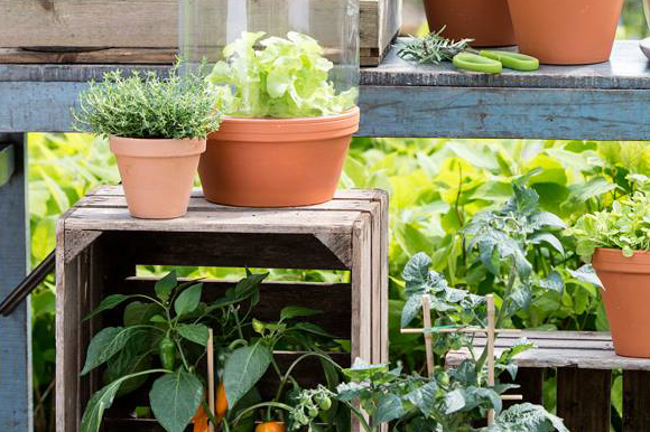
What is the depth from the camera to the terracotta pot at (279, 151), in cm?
571.8
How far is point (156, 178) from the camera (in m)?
5.570
